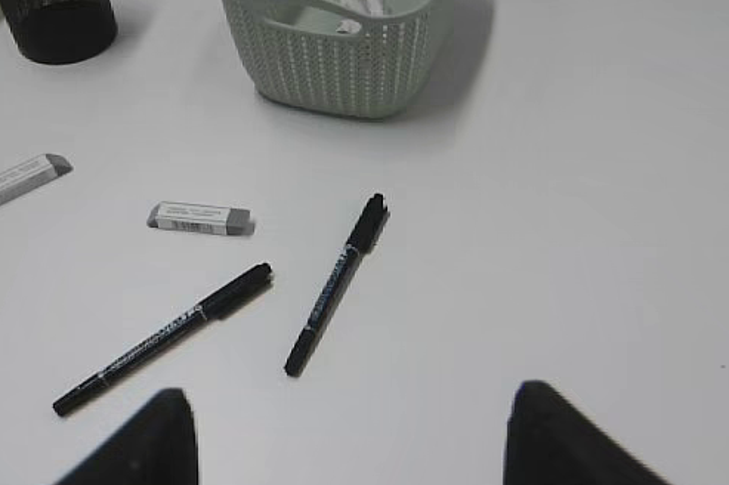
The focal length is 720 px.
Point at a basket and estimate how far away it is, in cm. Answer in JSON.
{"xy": [337, 37], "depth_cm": 45.2}
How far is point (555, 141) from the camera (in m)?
0.501
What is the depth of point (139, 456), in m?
0.094
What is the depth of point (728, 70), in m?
0.545
